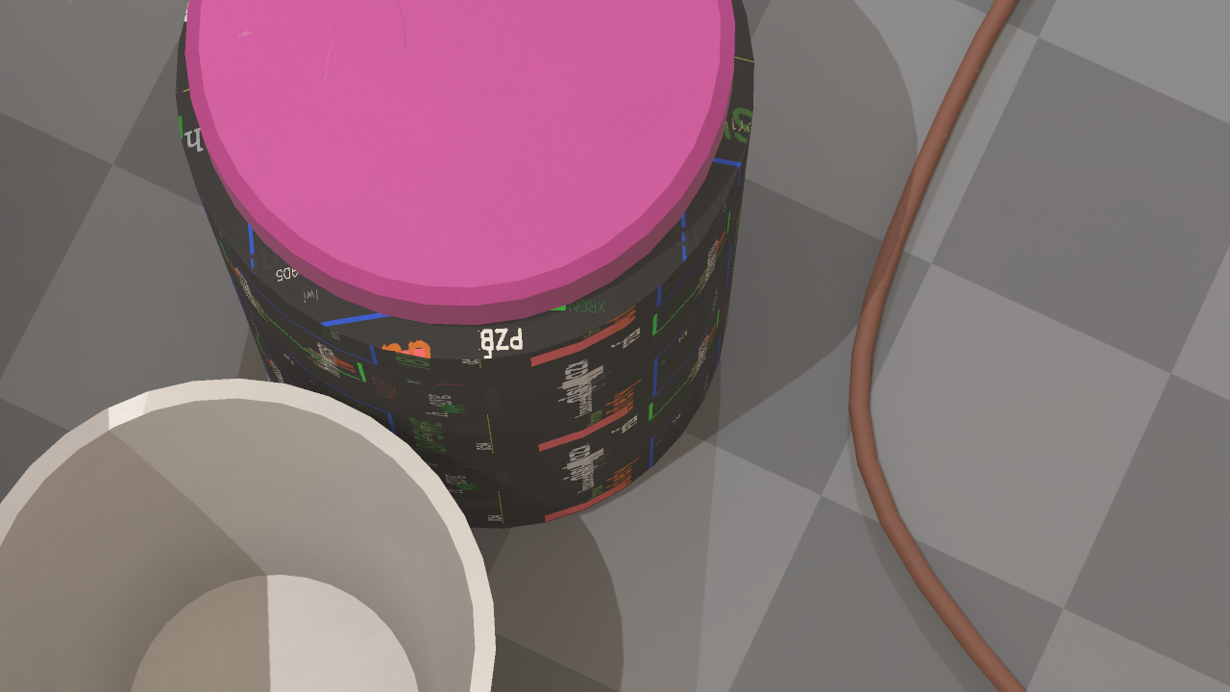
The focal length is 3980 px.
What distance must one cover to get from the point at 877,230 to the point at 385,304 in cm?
17.2

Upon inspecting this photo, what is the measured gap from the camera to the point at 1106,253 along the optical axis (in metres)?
0.680

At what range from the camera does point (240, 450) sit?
0.605m

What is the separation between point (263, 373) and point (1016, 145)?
0.135 meters

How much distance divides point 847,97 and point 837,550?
0.260 ft

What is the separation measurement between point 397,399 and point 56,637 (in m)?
0.079

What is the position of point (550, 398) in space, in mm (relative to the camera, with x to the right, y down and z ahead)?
(-9, 8, 572)

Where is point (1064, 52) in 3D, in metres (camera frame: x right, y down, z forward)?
(0.078, -0.051, 0.688)

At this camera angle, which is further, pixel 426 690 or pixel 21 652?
pixel 426 690

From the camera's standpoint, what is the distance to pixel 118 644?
646 millimetres

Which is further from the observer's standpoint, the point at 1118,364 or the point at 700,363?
the point at 1118,364

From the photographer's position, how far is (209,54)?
1.734ft

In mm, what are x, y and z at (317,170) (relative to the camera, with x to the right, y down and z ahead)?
(-39, -23, 525)

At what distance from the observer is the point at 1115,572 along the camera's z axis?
66.8cm

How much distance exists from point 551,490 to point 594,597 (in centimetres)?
3.5

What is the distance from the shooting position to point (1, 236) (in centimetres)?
68.1

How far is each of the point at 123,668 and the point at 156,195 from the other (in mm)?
84

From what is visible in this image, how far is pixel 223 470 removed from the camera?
61.3 cm

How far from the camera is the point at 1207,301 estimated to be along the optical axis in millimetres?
678

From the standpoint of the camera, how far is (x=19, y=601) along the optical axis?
0.594 metres

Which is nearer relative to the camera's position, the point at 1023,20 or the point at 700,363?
the point at 700,363
